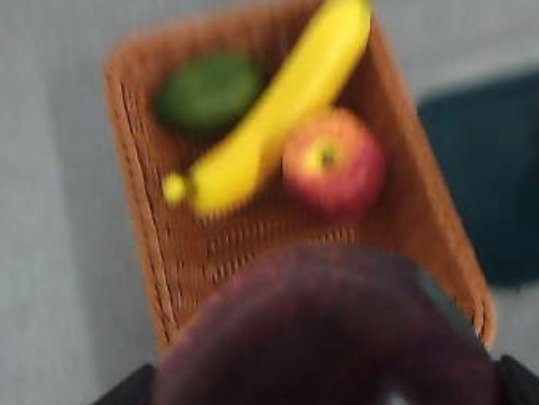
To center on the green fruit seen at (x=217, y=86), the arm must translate left.
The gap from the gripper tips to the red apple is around 13.3in.
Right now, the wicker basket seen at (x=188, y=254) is 14.8in from the gripper tips.
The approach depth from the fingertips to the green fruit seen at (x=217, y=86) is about 15.4in.
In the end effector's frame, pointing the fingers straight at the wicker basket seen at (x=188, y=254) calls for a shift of 3.8in left and 5.0in down.
